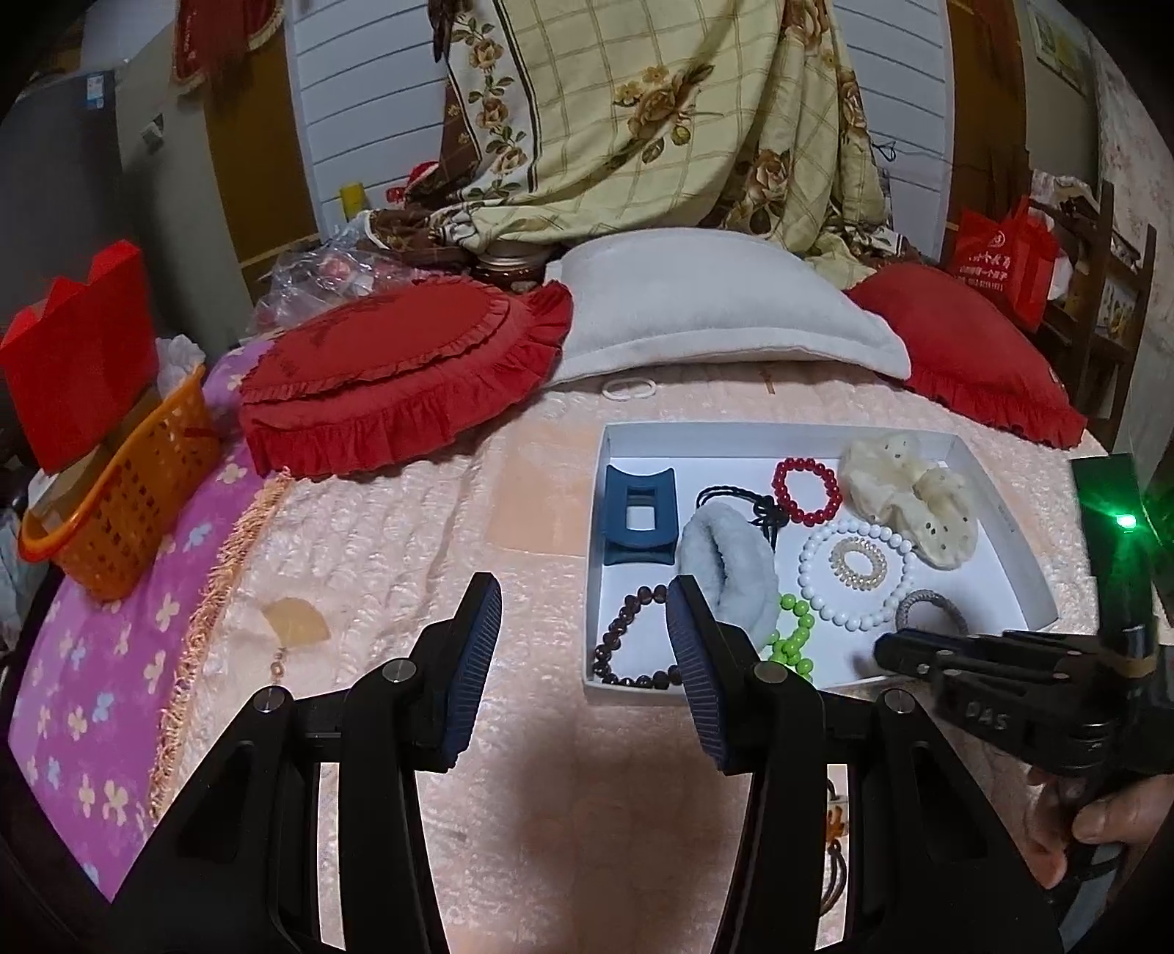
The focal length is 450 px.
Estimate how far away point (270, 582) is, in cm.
29.5
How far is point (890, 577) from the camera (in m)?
0.254
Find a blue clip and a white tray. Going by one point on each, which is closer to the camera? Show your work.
Blue clip: pixel (625, 492), depth ≈ 30.5 cm
White tray: pixel (735, 455), depth ≈ 35.9 cm
Comparison: 30.5 < 35.9
Answer: blue clip
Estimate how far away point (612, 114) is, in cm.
69.1
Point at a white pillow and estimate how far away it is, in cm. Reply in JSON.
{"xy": [658, 296], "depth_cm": 41.7}
